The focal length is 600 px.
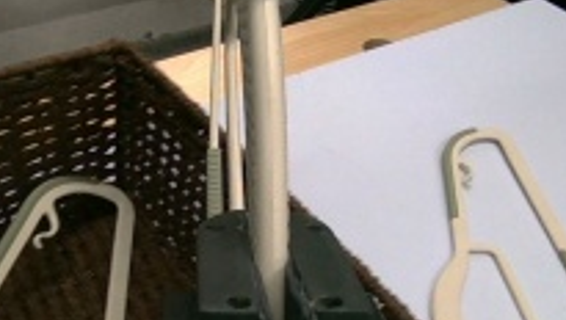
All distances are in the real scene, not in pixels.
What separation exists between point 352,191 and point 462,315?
0.392 feet

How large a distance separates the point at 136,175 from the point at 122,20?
58.93 inches

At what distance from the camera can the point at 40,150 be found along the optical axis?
332 millimetres

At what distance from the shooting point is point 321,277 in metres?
0.086

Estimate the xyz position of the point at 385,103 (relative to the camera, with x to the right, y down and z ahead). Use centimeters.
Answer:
(8.8, -4.8, 55.9)

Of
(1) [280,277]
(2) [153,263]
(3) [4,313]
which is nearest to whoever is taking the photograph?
(1) [280,277]

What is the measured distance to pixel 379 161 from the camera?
1.627ft

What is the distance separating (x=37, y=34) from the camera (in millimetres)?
1609

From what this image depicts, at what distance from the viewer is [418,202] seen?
467 millimetres

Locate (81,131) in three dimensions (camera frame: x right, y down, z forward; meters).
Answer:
(-0.119, -0.017, 0.345)

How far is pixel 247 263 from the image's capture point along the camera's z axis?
9.0cm

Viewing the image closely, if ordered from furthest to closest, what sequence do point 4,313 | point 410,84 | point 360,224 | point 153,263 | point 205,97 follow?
point 410,84, point 205,97, point 360,224, point 153,263, point 4,313

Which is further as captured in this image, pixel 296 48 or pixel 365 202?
pixel 296 48

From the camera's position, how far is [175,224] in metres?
0.351

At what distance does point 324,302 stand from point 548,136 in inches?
21.34

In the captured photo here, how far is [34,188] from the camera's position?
0.345 m

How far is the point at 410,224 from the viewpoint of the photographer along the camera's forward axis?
44.6 centimetres

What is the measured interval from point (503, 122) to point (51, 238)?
0.410m

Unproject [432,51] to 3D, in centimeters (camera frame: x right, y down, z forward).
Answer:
(14.7, -10.8, 65.1)

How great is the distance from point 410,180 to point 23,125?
29.4cm

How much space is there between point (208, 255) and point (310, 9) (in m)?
1.688

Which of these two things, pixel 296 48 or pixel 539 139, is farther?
pixel 296 48

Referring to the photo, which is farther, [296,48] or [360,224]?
[296,48]
